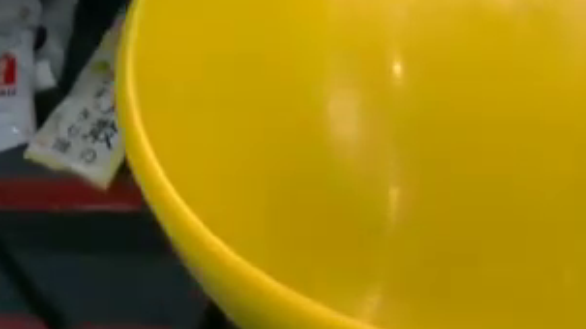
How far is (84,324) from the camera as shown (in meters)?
1.106

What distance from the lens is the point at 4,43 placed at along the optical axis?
0.810 meters

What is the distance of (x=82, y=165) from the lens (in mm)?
708

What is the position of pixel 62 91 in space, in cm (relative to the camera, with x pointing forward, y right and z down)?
(80.4, -27.5, -8.6)

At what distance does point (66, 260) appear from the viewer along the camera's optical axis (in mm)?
1173

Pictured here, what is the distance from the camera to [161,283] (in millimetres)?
1094

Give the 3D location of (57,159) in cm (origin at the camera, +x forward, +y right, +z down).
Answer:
(72.3, -25.6, -0.4)

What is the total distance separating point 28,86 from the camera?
2.592 ft

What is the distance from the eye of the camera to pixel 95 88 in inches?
30.10

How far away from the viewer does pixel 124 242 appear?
1.153 m

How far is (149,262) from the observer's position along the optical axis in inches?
44.15
